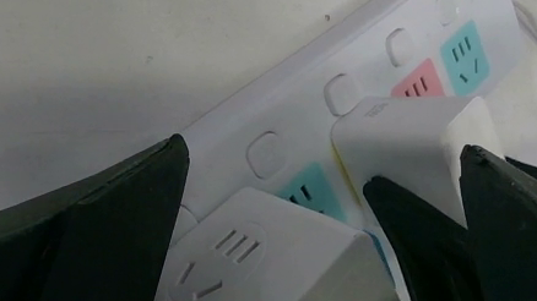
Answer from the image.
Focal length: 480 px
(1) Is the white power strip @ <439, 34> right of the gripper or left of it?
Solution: right
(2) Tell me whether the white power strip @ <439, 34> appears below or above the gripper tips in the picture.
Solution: above
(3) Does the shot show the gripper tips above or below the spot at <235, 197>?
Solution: above
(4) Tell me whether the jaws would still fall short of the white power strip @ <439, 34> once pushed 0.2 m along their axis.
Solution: no
